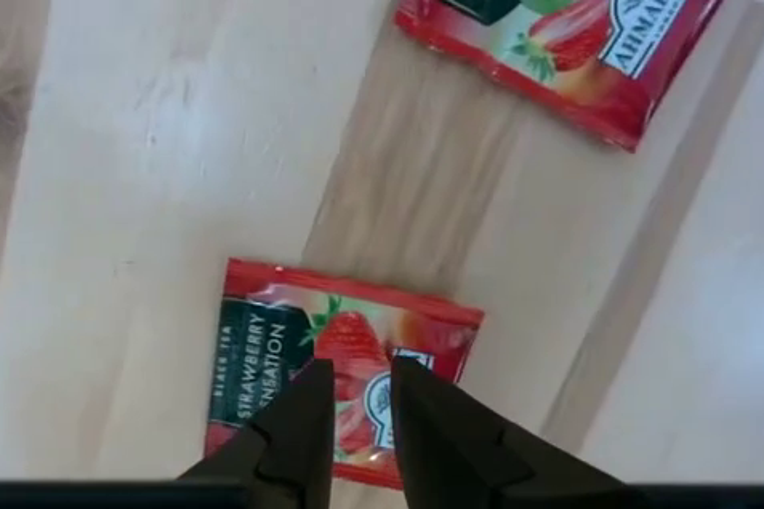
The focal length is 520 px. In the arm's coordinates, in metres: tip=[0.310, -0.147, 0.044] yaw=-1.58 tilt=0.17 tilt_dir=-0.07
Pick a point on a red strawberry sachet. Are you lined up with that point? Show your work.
Red strawberry sachet: at (301, 314)
Where the gripper would land: (348, 327)
Offset right in the image ~ -0.014 m
Offset up in the image ~ 0.004 m
Image right, in the arm's axes = (cos(yaw), sin(yaw)) = (cos(-1.58), sin(-1.58)) = (-0.009, -1.000)
Image up, in the arm's axes = (-sin(yaw), cos(yaw)) = (1.000, -0.009)
Move = offset right * image right + offset up * image up = -0.014 * (-0.009, -1.000) + 0.004 * (1.000, -0.009) = (0.004, 0.014) m
Target = tip + move = (0.310, -0.147) + (0.004, 0.014) = (0.314, -0.133) m
Distance to move = sqrt(0.004**2 + 0.014**2) = 0.015 m
Lined up (within 0.02 m)? 0.015 < 0.02, so yes
